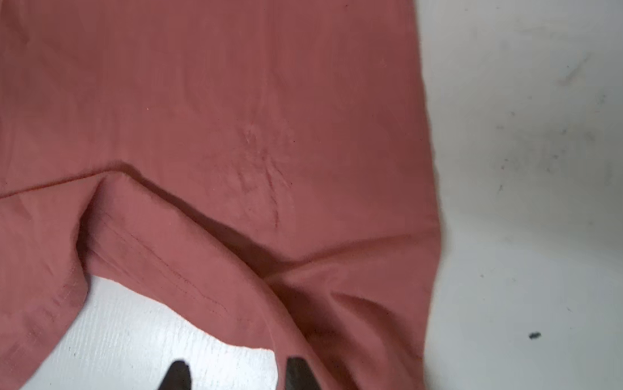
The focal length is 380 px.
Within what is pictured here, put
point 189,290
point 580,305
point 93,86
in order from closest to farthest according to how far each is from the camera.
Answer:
1. point 580,305
2. point 189,290
3. point 93,86

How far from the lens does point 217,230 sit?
0.270m

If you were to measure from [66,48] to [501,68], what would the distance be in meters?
0.343

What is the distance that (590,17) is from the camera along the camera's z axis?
9.71 inches

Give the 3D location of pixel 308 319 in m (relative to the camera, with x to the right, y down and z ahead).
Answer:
(-0.004, 0.074, 0.257)

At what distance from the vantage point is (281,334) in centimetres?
24.5

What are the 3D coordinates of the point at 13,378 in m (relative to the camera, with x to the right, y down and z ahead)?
(-0.253, 0.147, 0.288)

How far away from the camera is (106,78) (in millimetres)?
296

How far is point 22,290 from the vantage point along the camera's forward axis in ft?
0.947

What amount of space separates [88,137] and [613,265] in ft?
1.166

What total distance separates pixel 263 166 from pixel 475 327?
0.152 meters

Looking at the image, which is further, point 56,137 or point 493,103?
point 56,137

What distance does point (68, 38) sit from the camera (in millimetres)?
305

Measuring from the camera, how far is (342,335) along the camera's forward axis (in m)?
0.253

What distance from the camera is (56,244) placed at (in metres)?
0.280

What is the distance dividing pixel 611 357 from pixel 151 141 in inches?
11.84

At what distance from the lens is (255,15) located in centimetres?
27.6

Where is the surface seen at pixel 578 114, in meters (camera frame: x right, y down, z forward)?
(0.142, -0.043, 0.245)

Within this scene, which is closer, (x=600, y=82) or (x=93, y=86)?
(x=600, y=82)

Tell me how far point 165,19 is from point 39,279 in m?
0.230

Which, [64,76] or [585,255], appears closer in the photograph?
[585,255]

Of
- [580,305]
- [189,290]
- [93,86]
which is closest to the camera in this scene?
[580,305]

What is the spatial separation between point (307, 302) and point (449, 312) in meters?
0.081
